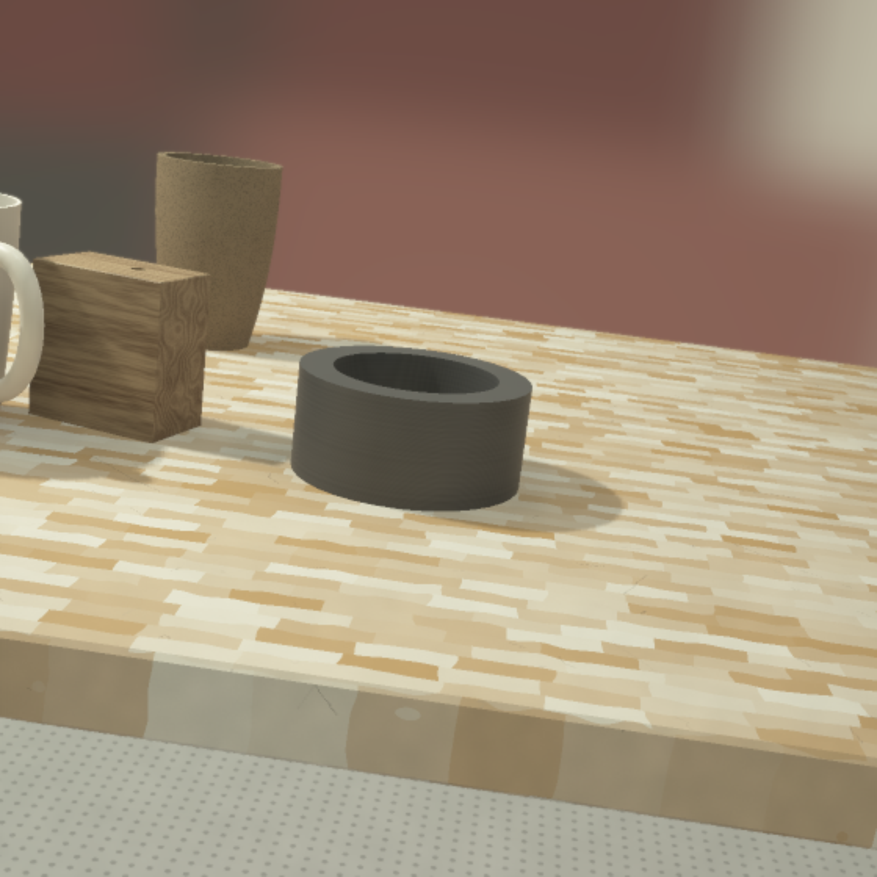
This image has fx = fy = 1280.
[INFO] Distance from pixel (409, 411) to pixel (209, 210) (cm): 28
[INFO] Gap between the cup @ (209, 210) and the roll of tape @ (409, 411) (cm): 18
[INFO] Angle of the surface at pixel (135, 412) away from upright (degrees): 0
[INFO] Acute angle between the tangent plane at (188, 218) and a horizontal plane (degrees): 87
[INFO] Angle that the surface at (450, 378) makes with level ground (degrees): 90
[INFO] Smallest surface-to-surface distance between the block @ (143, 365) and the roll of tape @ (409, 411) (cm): 6
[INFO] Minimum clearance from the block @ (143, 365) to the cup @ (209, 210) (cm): 13
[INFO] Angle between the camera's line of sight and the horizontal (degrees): 15
